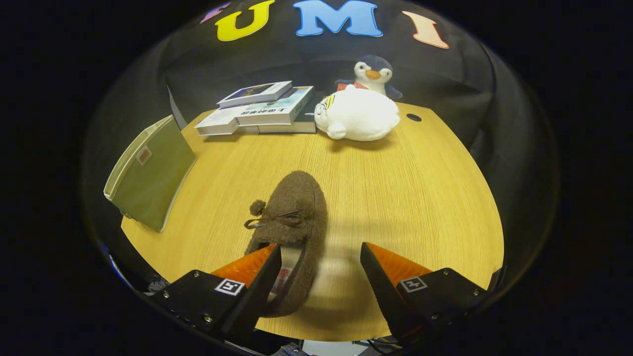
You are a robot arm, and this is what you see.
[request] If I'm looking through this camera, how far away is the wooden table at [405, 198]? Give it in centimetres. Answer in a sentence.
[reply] The distance between the camera and the wooden table at [405, 198] comes out to 25.6 cm.
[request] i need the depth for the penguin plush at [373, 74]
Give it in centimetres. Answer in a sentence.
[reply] As far as I can tell, the penguin plush at [373, 74] is 30.4 cm from the camera.
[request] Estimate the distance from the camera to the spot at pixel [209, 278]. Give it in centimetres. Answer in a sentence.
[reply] In camera coordinates, the spot at pixel [209, 278] has a depth of 6.5 cm.
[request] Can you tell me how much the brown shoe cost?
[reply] No, I can't tell its price.
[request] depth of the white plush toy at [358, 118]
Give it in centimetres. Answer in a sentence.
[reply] The white plush toy at [358, 118] lies at roughly 29.5 cm from the camera.
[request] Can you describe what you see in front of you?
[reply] I see a wooden table between my gripper's fingers and a dark backdrop with colourful letters, holding a brown shoe, a white plush toy, a penguin plush, some stacked books or boxes and a greenish-beige bin.
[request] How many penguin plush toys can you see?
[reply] Just one.
